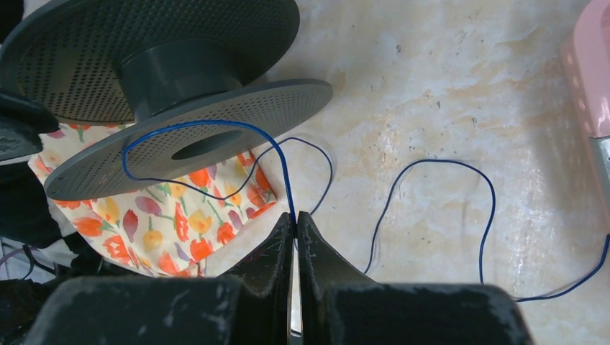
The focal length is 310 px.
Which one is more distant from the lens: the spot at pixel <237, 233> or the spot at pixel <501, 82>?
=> the spot at pixel <237, 233>
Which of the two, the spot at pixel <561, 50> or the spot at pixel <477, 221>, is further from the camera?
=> the spot at pixel <477, 221>
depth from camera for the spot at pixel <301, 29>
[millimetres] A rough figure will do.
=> 288 millimeters
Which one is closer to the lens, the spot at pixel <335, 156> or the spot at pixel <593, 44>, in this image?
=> the spot at pixel <593, 44>
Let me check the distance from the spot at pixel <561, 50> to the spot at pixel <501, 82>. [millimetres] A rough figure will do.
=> 38 millimeters
